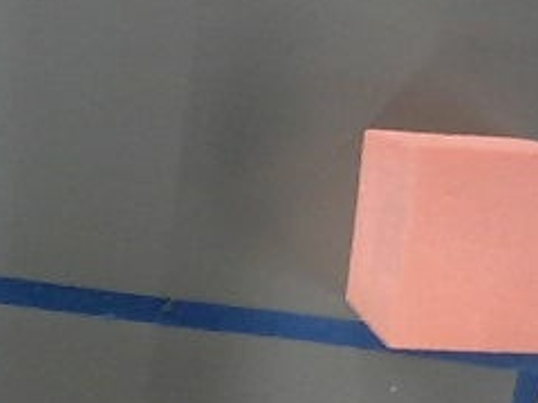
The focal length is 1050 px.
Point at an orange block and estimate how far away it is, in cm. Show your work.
Location: (469, 227)
Endpoints: (457, 347), (481, 138)
Span in the image = sqrt((481 - 457)^2 + (347 - 138)^2) = 210 px
Actual span: about 6.5 cm
Distance = focal length * actual span / span in the image = 1050 * 6.5 / 210 = 32.5 cm
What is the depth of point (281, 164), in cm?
37.4
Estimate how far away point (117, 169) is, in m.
0.37
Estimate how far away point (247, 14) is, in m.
0.36
